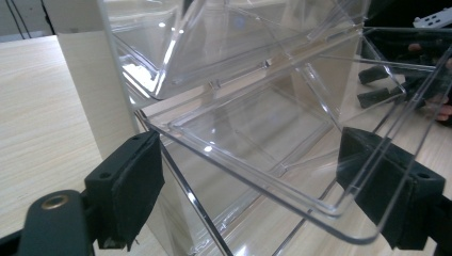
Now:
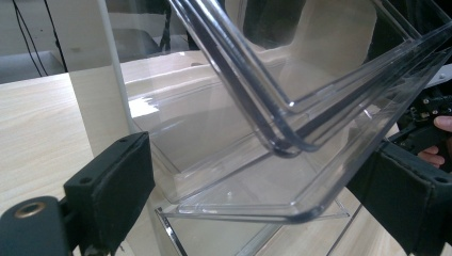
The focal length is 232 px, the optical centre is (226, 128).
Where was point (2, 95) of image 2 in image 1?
out of view
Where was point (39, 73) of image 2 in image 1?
hidden
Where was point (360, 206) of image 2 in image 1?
hidden
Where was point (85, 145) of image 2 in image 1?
[75, 101]
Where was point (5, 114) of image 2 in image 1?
out of view
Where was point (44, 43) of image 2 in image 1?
[35, 23]
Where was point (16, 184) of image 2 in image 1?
[3, 136]
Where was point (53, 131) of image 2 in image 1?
[41, 89]
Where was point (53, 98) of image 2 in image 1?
[40, 59]
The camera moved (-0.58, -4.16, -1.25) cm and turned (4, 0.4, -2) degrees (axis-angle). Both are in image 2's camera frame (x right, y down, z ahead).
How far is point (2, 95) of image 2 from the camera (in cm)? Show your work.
Match in image 1: out of view, so can't triangulate
Depth by eye ~ 34.1 cm
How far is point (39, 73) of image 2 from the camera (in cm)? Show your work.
Match in image 1: hidden, so can't triangulate
Depth by eye ~ 121.5 cm
